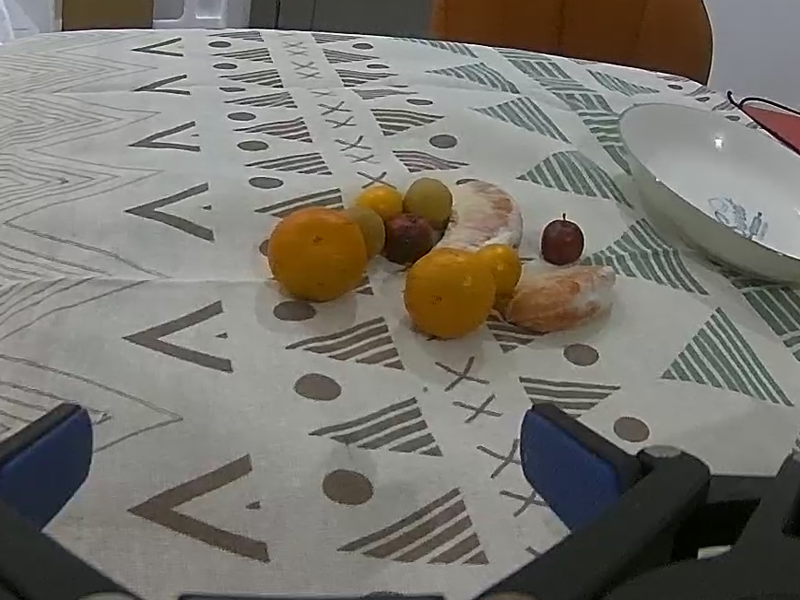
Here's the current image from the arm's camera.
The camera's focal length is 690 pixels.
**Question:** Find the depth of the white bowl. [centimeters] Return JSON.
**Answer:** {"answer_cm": 44.0}

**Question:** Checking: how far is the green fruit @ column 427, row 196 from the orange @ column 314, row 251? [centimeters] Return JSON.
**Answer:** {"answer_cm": 9.4}

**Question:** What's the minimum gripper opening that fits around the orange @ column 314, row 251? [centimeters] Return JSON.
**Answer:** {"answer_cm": 4.4}

